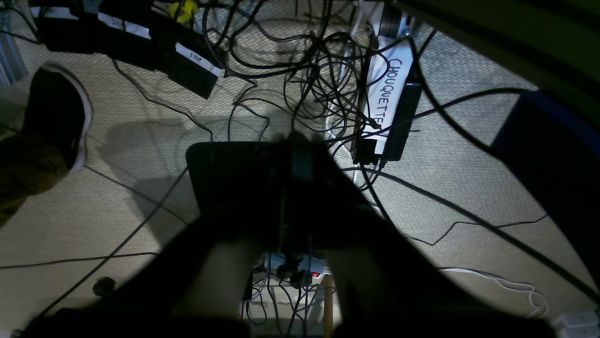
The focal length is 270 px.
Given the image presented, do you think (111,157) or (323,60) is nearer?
(323,60)

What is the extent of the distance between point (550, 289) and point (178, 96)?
1.466 m

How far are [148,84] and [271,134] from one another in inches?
11.71

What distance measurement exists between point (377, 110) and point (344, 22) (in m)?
0.183

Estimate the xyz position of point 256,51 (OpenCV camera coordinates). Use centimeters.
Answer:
(-9.0, -24.2, 56.5)

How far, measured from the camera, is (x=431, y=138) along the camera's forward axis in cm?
71.2

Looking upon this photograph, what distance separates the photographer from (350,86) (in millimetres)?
564

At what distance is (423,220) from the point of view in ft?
2.912

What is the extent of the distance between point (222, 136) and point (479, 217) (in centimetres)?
81.2

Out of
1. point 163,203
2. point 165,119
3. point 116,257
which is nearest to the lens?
point 165,119

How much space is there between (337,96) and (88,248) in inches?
40.72

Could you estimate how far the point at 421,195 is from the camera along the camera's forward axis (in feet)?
2.714

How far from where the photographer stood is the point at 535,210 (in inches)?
32.93

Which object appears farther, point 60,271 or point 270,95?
point 60,271

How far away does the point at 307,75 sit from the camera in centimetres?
57.5

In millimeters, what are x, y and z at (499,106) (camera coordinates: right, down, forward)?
(478, -149, 654)

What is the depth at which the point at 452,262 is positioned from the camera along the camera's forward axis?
99.9 centimetres

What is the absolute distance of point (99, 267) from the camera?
102.3 centimetres

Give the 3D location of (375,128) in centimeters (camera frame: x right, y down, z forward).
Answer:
(16.4, -8.9, 59.9)

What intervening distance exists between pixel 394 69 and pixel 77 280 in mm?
1358

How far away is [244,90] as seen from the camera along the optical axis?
60.8cm

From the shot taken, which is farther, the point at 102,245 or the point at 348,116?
the point at 102,245

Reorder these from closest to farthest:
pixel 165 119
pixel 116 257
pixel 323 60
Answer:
pixel 323 60
pixel 165 119
pixel 116 257
